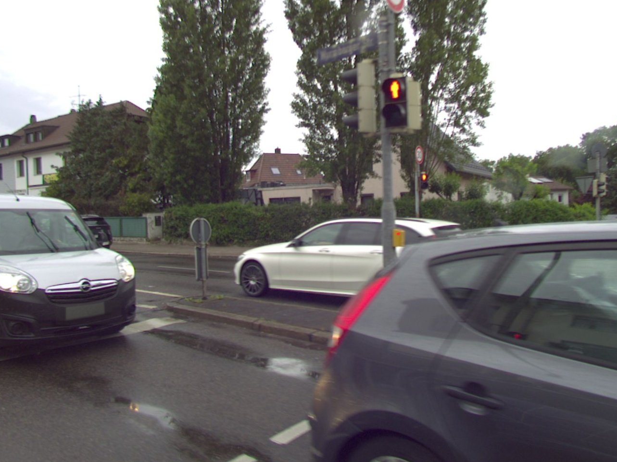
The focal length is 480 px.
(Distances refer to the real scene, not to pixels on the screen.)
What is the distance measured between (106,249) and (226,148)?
55.0 feet

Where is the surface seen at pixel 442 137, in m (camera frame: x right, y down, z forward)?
(5.22, -3.56, 18.76)

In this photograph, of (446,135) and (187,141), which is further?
(187,141)

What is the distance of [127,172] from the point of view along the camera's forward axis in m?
28.6

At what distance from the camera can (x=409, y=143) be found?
18532mm

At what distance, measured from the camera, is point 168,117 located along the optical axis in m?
20.4

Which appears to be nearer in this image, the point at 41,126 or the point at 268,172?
the point at 41,126

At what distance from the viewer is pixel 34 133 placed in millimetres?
40731

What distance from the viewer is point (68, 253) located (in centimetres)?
571

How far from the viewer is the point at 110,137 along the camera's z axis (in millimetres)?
26693

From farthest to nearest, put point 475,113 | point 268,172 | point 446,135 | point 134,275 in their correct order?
point 268,172
point 475,113
point 446,135
point 134,275

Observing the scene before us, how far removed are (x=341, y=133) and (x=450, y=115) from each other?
438 cm

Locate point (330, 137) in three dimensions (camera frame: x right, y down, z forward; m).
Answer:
(0.84, -3.61, 18.87)

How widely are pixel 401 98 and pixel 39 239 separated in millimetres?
5425

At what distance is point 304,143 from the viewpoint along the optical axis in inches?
822

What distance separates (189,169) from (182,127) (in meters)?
3.21

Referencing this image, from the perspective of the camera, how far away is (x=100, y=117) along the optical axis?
92.3 feet

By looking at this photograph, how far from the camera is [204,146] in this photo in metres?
20.5

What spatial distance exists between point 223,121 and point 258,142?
8.78ft

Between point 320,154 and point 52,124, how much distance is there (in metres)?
36.2

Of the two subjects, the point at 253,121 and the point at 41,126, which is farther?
the point at 41,126

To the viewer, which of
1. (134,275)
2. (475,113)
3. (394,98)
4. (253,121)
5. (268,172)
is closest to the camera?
(394,98)

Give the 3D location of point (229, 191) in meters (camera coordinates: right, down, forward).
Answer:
(-3.64, -1.78, 22.01)
